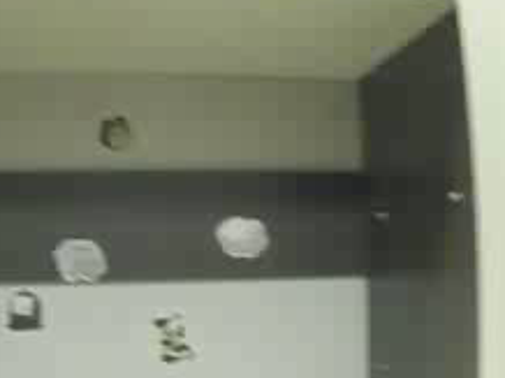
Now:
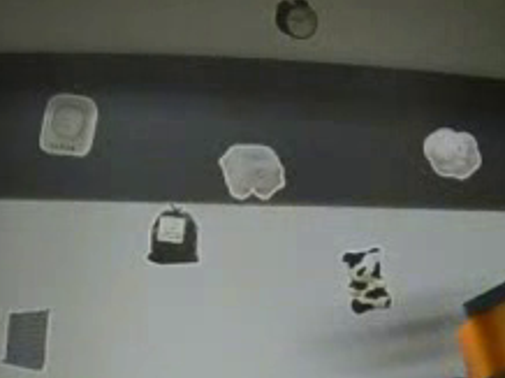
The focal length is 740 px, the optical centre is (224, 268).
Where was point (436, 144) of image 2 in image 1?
[228, 231]
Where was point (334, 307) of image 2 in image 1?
[149, 358]
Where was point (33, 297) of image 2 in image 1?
out of view
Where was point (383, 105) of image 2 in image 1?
[190, 199]
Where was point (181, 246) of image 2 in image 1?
[31, 318]
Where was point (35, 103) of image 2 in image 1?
out of view
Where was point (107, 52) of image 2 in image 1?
out of view
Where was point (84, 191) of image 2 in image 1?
out of view
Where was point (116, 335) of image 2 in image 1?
out of view
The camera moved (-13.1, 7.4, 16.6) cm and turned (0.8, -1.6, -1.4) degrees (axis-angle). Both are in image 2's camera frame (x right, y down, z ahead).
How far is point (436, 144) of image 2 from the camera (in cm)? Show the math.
In image 1: (228, 231)
Lens distortion: too large to triangulate
Depth ≈ 52.9 cm
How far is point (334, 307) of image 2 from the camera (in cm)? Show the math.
In image 1: (149, 358)
Lens distortion: too large to triangulate
Depth ≈ 52.0 cm
